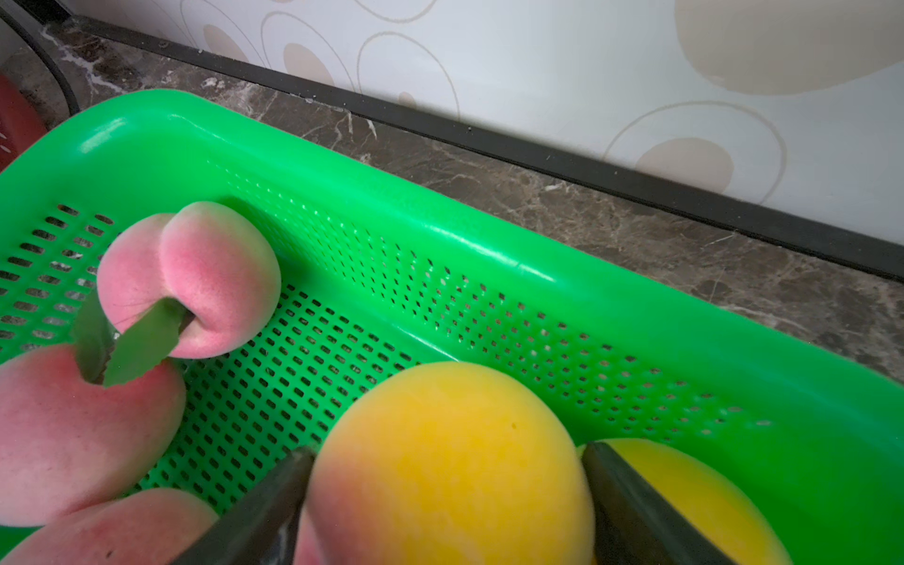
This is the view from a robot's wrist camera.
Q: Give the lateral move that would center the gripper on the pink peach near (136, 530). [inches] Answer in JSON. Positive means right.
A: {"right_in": -4.8}
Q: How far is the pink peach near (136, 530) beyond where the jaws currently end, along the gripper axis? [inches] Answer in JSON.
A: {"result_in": 0.2}
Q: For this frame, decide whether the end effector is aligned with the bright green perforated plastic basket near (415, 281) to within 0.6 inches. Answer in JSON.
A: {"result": false}
